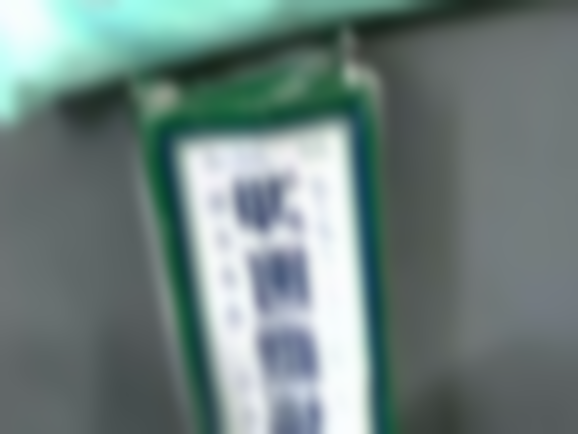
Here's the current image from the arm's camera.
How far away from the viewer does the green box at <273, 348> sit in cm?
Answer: around 10.6 cm
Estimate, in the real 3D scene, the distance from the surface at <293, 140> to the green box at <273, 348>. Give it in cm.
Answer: around 3.0 cm
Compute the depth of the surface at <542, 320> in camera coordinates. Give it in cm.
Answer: around 13.6 cm
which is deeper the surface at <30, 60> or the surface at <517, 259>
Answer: the surface at <517, 259>
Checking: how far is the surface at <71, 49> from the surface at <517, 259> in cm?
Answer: around 8.2 cm
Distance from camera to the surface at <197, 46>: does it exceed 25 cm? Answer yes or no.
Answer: no
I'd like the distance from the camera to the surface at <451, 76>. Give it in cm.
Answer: around 12.2 cm
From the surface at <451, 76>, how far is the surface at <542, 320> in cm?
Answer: around 4.7 cm
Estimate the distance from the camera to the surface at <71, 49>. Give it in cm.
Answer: around 10.1 cm
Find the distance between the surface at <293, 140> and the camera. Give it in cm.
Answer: around 9.8 cm
